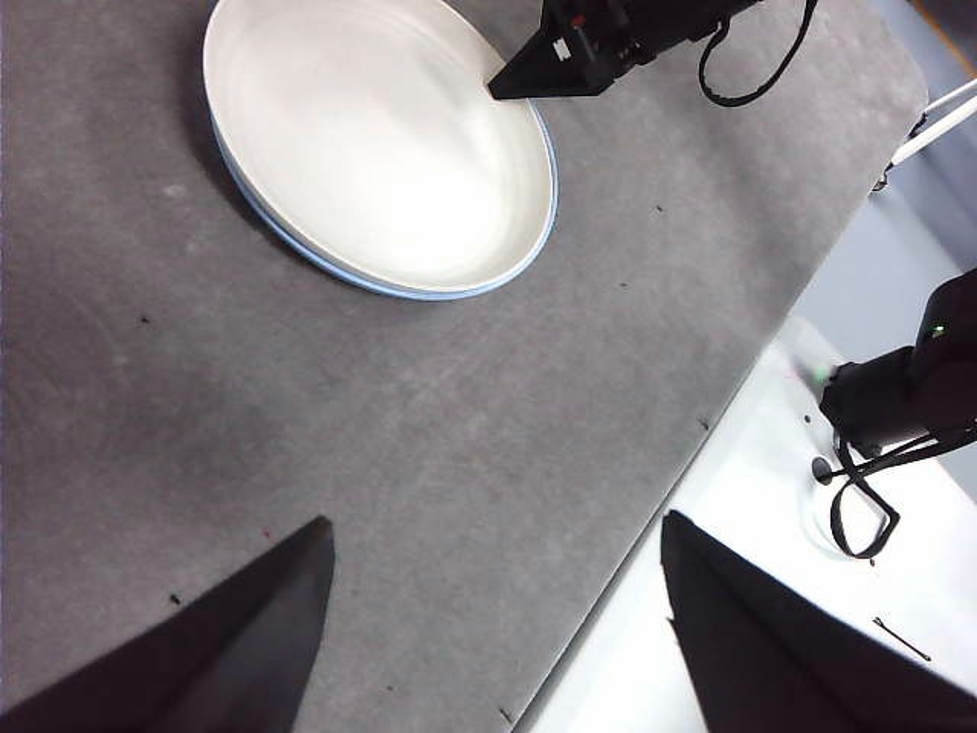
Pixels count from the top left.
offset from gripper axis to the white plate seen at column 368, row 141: 77 millimeters to the left, then 53 millimeters up
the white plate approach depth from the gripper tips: 316 millimeters
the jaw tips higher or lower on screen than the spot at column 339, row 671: higher
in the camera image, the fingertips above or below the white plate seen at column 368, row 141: below
